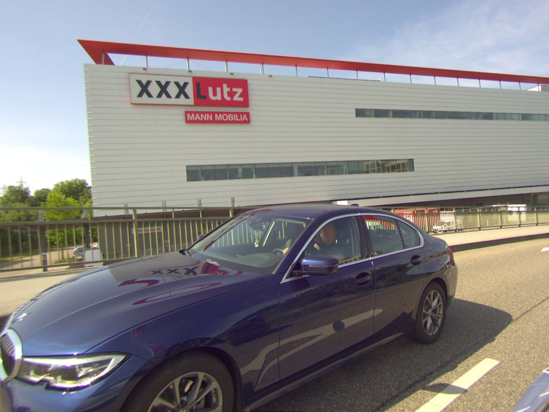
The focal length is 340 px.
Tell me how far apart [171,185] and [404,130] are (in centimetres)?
4479

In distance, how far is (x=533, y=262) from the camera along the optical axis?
8.59m

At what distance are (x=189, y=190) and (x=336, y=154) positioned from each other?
2652cm

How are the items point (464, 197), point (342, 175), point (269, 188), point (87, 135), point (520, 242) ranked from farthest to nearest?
point (464, 197) > point (342, 175) > point (269, 188) > point (87, 135) > point (520, 242)

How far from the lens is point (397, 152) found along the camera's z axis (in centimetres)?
6534

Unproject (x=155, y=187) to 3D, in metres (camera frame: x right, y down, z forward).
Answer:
(-18.04, -2.62, 51.76)

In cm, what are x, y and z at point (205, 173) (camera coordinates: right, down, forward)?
(-1102, -488, 5412)

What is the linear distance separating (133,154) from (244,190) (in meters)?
17.5

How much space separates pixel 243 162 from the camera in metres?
55.9

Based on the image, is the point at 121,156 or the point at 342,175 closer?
the point at 121,156

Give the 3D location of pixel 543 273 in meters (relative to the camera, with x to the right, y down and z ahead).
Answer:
(5.78, 1.39, 7.26)

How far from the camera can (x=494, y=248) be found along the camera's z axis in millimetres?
10900

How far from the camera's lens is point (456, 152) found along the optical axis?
69787 millimetres

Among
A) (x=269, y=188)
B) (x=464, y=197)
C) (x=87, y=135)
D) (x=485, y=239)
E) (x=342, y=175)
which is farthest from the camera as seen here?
(x=464, y=197)

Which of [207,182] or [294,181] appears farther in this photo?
[294,181]

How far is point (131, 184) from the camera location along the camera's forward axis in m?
50.7

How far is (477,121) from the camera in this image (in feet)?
235

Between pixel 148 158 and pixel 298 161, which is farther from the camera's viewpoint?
pixel 298 161

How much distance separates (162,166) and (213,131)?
964cm

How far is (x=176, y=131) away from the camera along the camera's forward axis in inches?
2079

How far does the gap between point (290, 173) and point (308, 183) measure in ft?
12.3

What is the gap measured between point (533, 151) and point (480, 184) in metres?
17.8

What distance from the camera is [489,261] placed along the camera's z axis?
8.72m
